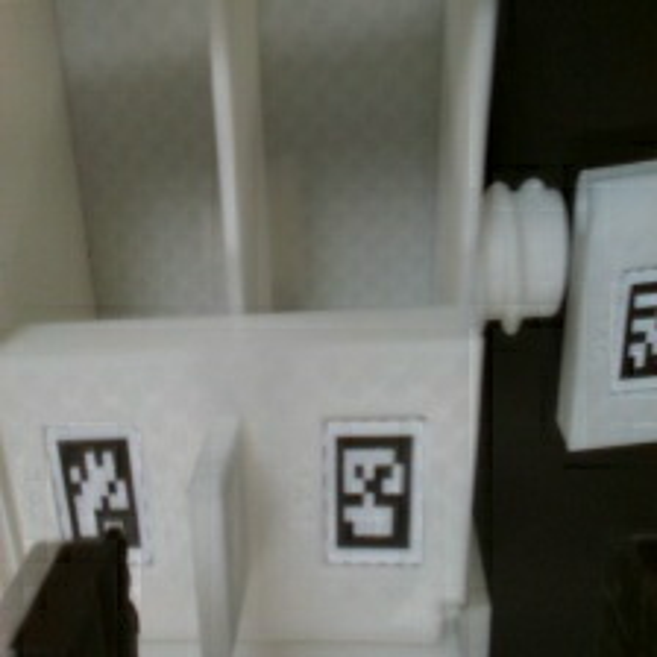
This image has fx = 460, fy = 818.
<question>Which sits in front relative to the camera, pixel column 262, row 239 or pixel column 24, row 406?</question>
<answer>pixel column 24, row 406</answer>
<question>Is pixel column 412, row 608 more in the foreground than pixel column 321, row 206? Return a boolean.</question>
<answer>true</answer>
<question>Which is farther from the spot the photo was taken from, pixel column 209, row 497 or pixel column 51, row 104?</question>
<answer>pixel column 51, row 104</answer>
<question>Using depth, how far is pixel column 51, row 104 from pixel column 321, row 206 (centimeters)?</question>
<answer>9 centimetres</answer>
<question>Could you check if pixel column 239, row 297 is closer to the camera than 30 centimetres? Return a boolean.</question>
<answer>true</answer>
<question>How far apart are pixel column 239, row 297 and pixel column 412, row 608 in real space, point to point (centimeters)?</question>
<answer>7 centimetres</answer>
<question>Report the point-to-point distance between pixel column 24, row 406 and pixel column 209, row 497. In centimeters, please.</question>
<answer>6 centimetres</answer>
